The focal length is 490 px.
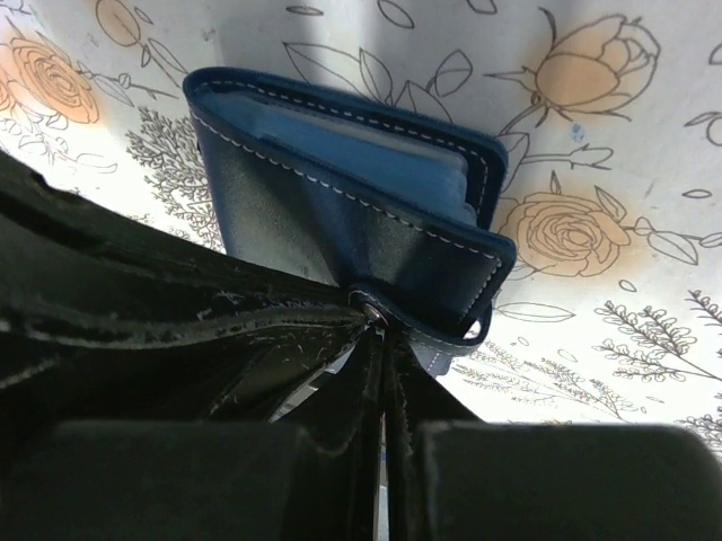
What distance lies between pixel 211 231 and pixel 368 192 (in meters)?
0.09

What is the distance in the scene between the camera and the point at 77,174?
0.18m

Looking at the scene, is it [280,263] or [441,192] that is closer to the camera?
[441,192]

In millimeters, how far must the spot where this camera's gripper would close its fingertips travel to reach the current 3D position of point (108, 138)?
106

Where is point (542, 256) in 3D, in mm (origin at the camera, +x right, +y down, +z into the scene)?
(44, -3, 116)

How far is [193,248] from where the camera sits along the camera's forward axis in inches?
4.05

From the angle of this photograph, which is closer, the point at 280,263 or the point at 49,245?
the point at 49,245

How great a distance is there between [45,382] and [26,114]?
139 millimetres

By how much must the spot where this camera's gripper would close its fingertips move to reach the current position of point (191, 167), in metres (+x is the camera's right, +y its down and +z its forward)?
(-0.058, -0.051, 0.000)

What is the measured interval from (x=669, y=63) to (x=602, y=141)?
17 mm

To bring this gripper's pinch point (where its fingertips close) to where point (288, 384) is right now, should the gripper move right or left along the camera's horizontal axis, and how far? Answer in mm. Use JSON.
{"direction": "left", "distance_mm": 25}

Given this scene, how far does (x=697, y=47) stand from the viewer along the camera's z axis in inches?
2.76

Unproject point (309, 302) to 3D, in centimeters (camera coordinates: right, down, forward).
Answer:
(-1.2, 0.8, 11.6)

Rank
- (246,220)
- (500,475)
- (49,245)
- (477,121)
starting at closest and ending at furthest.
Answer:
(500,475) → (49,245) → (477,121) → (246,220)

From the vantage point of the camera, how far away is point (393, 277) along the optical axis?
119 millimetres

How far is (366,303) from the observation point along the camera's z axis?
131mm

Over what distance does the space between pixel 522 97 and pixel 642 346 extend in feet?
0.25

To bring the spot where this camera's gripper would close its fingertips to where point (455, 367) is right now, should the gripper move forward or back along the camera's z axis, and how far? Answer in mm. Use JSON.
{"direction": "forward", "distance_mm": 25}

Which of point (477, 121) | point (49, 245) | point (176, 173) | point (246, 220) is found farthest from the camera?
point (176, 173)

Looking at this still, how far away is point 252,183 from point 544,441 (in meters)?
0.10

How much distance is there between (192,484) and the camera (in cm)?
3.1

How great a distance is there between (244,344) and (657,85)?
0.09 meters

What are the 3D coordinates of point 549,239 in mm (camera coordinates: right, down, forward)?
(44, -7, 110)

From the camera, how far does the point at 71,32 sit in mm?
127

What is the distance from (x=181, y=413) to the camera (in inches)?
3.62

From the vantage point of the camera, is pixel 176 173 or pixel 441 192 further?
pixel 176 173

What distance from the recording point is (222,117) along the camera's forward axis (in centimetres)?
11.1
